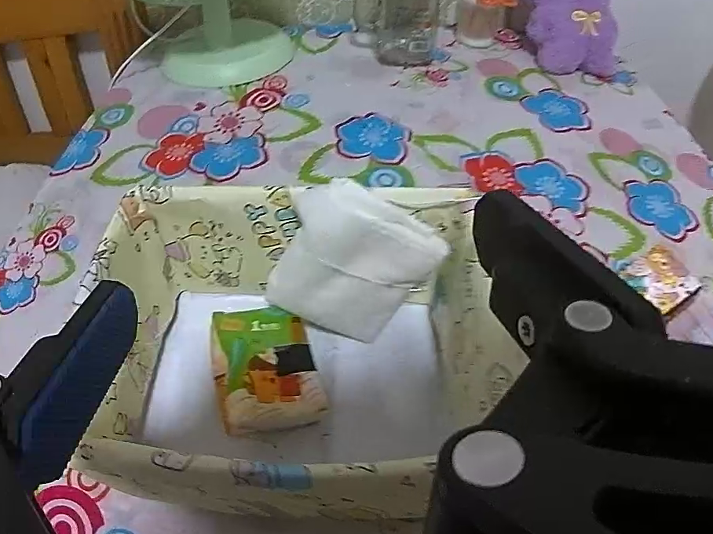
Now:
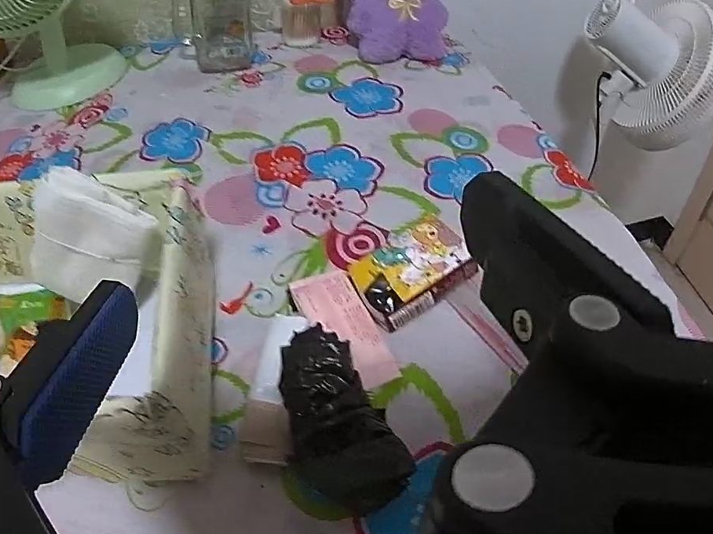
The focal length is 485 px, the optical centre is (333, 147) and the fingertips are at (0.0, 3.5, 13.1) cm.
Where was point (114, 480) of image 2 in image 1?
[369, 520]
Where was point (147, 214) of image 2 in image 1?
[439, 238]
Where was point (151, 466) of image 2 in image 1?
[412, 504]
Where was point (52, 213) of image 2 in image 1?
[329, 232]
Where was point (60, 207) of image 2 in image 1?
[343, 226]
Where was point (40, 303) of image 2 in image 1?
[275, 324]
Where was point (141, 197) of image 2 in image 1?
[420, 216]
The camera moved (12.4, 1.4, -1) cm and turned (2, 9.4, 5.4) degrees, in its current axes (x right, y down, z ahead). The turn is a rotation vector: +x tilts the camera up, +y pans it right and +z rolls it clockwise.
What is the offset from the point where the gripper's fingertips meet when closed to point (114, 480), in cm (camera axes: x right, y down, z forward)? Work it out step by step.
In image 1: (369, 520)
Lens distortion: too large to triangulate
Estimated depth ≈ 19.5 cm
Right of the camera ≈ -11.8 cm
Down from the camera ≈ 18.0 cm
From the fingertips = (right, down, depth) - fingertips = (-11.8, 18.0, 19.5) - (0.0, 3.5, 13.1) = (-11.8, 14.5, 6.4) cm
Would the fingertips close on that exact spot? no
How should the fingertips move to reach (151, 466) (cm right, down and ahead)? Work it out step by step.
In image 1: (412, 504)
Lens distortion: too large to triangulate
Estimated depth ≈ 18.5 cm
Right of the camera ≈ -8.8 cm
Down from the camera ≈ 15.5 cm
From the fingertips = (right, down, depth) - fingertips = (-8.8, 15.5, 18.5) - (0.0, 3.5, 13.1) = (-8.8, 12.0, 5.4) cm
Would the fingertips close on that exact spot? no
